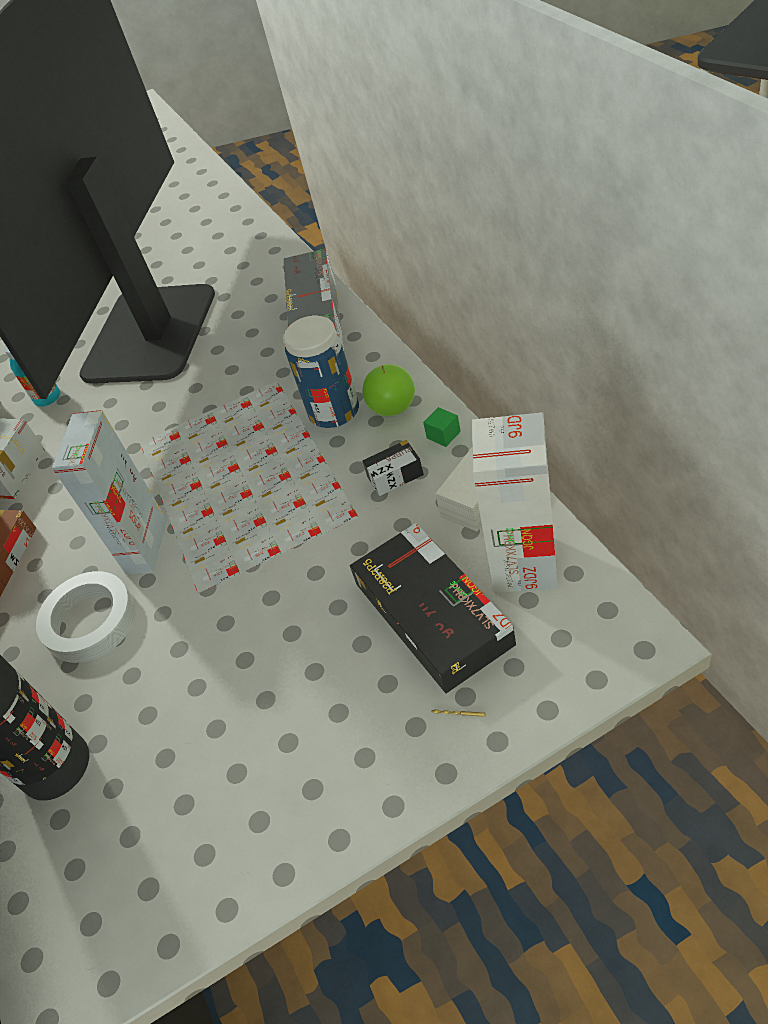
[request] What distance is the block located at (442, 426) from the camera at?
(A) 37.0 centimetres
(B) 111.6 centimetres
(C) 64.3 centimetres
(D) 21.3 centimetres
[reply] B
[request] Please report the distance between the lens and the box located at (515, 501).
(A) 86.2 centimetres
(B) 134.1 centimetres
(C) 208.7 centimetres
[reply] A
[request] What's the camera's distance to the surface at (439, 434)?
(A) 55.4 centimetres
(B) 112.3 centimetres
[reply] B
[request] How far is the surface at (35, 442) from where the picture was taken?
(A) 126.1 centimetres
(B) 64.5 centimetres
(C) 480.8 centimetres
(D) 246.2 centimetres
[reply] A
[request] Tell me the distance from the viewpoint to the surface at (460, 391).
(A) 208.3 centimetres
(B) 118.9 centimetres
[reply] A
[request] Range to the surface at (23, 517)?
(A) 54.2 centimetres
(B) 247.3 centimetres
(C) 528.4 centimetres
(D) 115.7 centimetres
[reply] D
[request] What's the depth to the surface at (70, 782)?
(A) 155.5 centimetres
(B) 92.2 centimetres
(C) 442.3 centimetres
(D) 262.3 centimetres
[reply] B
